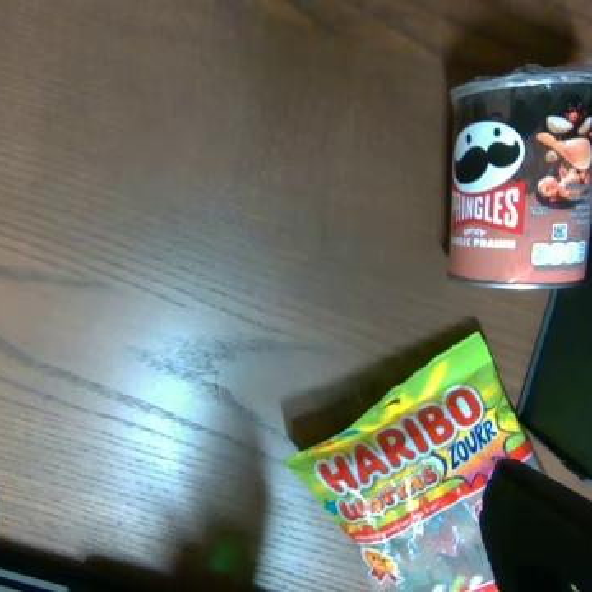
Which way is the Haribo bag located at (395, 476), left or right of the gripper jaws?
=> right
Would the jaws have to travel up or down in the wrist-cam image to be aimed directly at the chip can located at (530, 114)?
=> up
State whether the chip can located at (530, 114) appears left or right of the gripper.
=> right
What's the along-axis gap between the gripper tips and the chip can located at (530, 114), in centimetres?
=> 18.8
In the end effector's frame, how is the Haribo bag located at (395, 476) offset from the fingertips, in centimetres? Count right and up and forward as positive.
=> (10.0, -16.8, 17.3)
